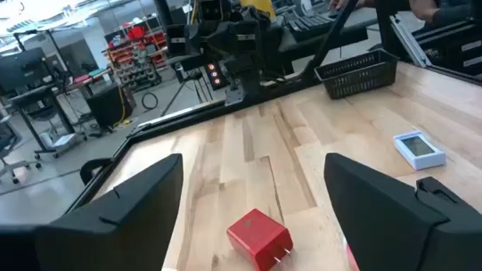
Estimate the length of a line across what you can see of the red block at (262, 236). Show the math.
Physical size ≈ 4.6 cm
Edge pixels: (244, 254), (277, 222)
Size in pixels = √((277 - 244)² + (254 - 222)²) = 46 px
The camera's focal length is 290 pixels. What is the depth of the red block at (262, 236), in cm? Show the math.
Distance from the camera = focal length · physical size / size in pixels = 290 · 4.6 / 46 = 29.0 cm
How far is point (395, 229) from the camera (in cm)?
6.8
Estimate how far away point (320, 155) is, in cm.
44.1
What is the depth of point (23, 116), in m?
4.02
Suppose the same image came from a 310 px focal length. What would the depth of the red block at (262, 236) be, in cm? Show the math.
Distance from the camera = focal length · physical size / size in pixels = 310 · 4.6 / 46 = 31.0 cm
